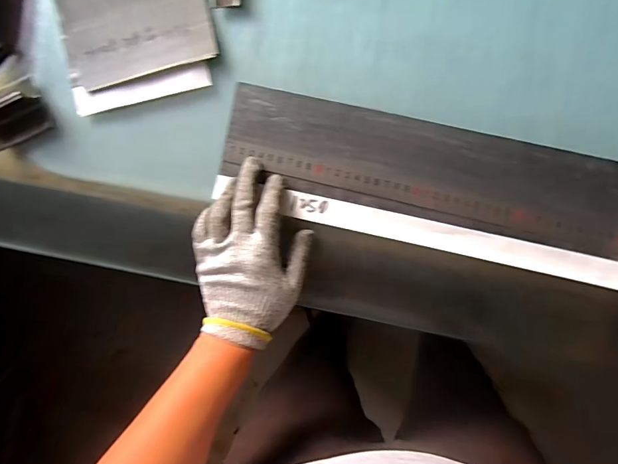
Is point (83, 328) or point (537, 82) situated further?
point (83, 328)

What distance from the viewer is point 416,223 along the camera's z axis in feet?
1.315

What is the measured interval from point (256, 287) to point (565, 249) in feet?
0.994

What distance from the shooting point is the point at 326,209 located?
1.324 feet

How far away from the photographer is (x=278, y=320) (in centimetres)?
39.3

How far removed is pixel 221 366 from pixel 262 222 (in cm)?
13.3

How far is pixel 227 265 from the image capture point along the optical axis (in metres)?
0.372

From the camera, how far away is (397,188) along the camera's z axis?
395mm

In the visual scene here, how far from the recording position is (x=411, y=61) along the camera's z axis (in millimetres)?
394

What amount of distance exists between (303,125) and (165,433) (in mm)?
298

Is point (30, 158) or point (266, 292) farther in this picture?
point (30, 158)

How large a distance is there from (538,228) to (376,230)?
0.515 feet

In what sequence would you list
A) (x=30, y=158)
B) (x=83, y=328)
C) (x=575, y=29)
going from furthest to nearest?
(x=83, y=328) > (x=30, y=158) > (x=575, y=29)

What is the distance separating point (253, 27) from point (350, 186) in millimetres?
192

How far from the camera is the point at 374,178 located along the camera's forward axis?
0.395 metres

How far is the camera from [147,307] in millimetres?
1332

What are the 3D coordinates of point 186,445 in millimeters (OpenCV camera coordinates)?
(-98, 170, 327)

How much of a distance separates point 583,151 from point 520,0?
0.158 m

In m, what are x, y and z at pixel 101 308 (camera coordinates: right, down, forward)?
(-0.667, 0.244, 1.306)

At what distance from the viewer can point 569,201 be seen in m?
0.380

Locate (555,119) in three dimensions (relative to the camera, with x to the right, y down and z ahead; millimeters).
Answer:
(241, -111, 382)

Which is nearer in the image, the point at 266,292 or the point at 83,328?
the point at 266,292

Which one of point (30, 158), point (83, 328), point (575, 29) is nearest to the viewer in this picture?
point (575, 29)
